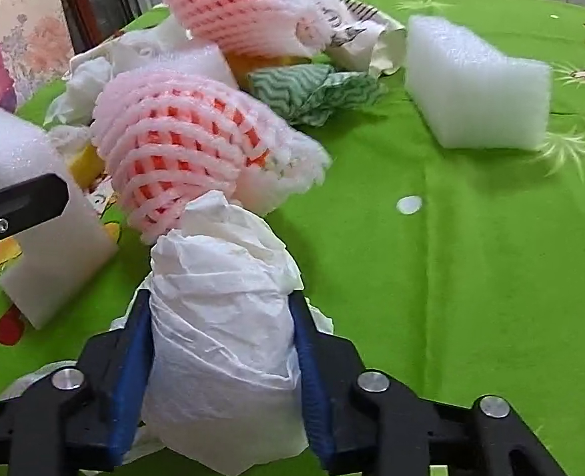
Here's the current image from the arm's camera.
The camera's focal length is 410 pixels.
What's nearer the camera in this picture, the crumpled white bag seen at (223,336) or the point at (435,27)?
the crumpled white bag seen at (223,336)

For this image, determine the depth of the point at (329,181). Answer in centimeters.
21.6 cm

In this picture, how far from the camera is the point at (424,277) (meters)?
0.169 m

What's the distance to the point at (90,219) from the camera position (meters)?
0.179 m

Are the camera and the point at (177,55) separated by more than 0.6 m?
no

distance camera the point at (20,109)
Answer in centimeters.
36.2 cm

